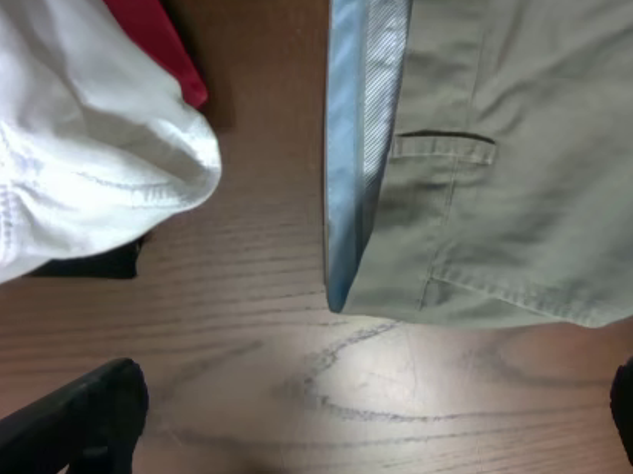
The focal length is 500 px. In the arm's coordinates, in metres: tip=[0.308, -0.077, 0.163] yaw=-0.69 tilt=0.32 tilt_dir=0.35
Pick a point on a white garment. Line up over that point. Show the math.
White garment: pixel (51, 148)
Where the gripper would land: (325, 210)
Error right in the image: about -0.086 m
Error up in the image: about 0.041 m
Image right, in the arm's axes = (cos(yaw), sin(yaw)) = (cos(-0.69), sin(-0.69)) = (0.771, -0.637)
Image up, in the arm's axes = (-sin(yaw), cos(yaw)) = (0.637, 0.771)
Move = error right * image right + error up * image up = -0.086 * (0.771, -0.637) + 0.041 * (0.637, 0.771) = (-0.040, 0.086) m
New position = tip + move = (0.308, -0.077) + (-0.040, 0.086) = (0.268, 0.009) m
Distance to move = sqrt((-0.040)^2 + 0.086^2) = 0.095 m
Lined up already (within 0.02 m)? 0.095 >= 0.02, so no
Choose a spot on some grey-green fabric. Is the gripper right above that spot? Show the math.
Grey-green fabric: pixel (629, 152)
Where the gripper would land: (325, 210)
Error right in the image: about 0.173 m
Error up in the image: about 0.031 m
Image right, in the arm's axes = (cos(yaw), sin(yaw)) = (cos(-0.69), sin(-0.69)) = (0.771, -0.637)
Image up, in the arm's axes = (-sin(yaw), cos(yaw)) = (0.637, 0.771)
Move = error right * image right + error up * image up = 0.173 * (0.771, -0.637) + 0.031 * (0.637, 0.771) = (0.153, -0.086) m
New position = tip + move = (0.308, -0.077) + (0.153, -0.086) = (0.461, -0.163) m
Distance to move = sqrt(0.153^2 + (-0.086)^2) = 0.176 m
Lined up (within 0.02 m)? 0.176 >= 0.02, so no
